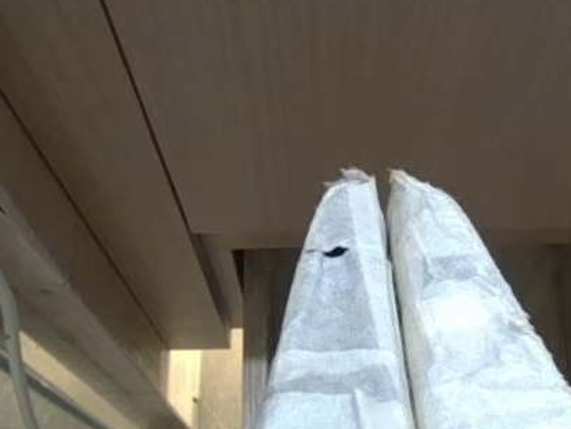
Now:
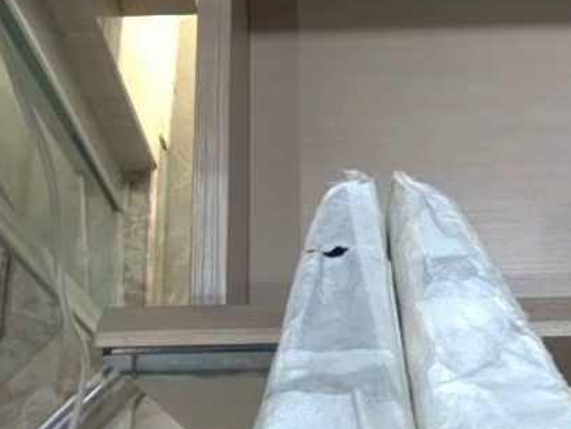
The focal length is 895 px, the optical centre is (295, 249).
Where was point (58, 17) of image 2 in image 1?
[127, 386]
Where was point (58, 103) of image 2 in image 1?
out of view
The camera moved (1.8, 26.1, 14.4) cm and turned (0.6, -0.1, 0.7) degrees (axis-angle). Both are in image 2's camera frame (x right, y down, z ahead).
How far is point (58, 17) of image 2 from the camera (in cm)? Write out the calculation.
Match in image 1: (127, 386)
Lens distortion: small
With the camera's turn undone = (127, 386) rotated by (-0.6, 0.1, -0.7) degrees = (130, 398)
Disparity in y = 398 - 17 = 381 px
Pixels from centre = 398 - 249 = 149 px
Depth = (focal length * move down - pixels from centre * move ahead) / disparity = (895 * 26.1 - 149 * 14.4) / 381 = (23359.5 - 2145.6) / 381 = 21213.9 / 381 = 55.7 cm
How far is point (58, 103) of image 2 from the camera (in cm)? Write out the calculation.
Match in image 1: out of view, so can't triangulate
Depth by eye ≈ 58.3 cm
